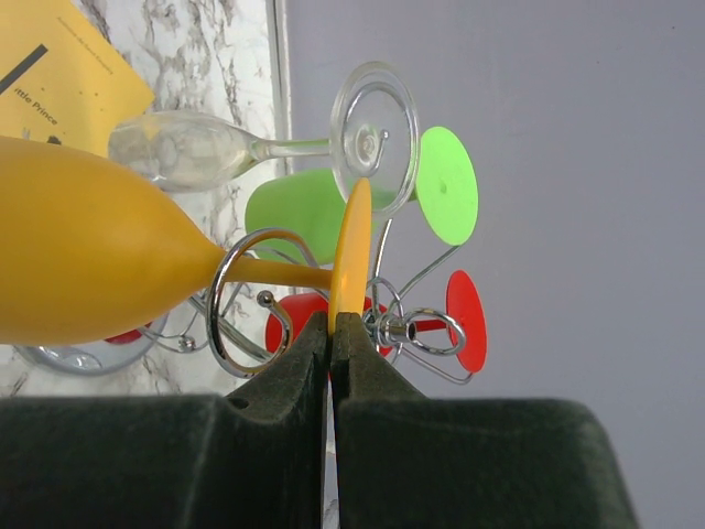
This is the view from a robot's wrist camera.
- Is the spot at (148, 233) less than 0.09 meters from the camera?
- no
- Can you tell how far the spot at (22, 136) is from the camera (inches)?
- 14.0 inches
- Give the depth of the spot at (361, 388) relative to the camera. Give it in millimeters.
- 83 millimeters
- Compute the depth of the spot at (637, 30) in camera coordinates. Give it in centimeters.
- 41.7 centimeters
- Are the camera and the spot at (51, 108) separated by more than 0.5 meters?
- no
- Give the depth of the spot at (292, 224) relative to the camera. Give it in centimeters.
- 31.9 centimeters
